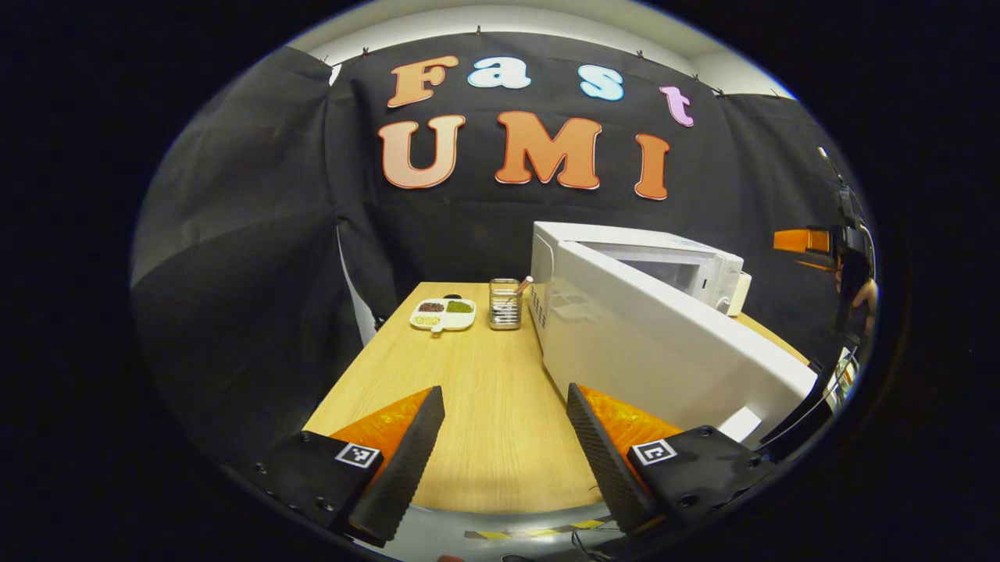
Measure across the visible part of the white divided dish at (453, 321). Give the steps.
Real span ≈ 16.5 cm
Opposite edges: (411, 316), (475, 316)
Apparent span = 475 − 411 = 64 px
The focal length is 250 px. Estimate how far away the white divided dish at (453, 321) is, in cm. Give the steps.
Depth = focal length × real span / apparent span = 250 × 16.5 / 64 = 64.5 cm
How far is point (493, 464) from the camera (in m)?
0.24
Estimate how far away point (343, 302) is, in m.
0.93
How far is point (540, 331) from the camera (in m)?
0.51
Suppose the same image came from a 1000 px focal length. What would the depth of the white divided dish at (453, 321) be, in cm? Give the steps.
Depth = focal length × real span / apparent span = 1000 × 16.5 / 64 = 257.8 cm
